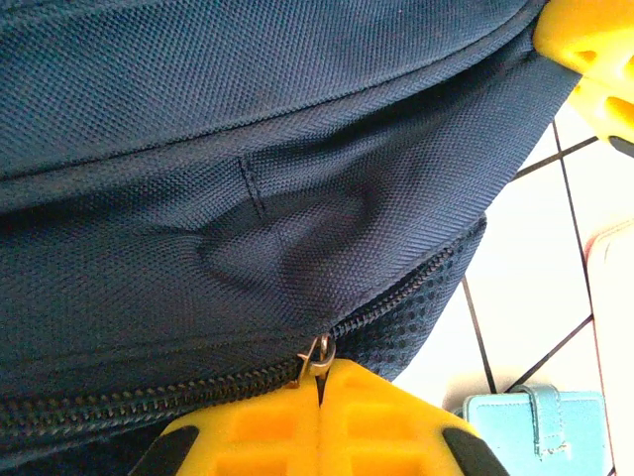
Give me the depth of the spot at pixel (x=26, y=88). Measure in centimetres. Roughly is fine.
6 cm.

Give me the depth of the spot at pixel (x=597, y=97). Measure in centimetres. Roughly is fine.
11 cm.

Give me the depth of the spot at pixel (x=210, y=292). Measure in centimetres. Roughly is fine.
8 cm.

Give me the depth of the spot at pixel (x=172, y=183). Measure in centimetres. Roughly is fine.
8 cm.

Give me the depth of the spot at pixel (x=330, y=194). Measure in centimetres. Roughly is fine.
9 cm.

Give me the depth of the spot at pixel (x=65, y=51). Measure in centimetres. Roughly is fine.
6 cm.

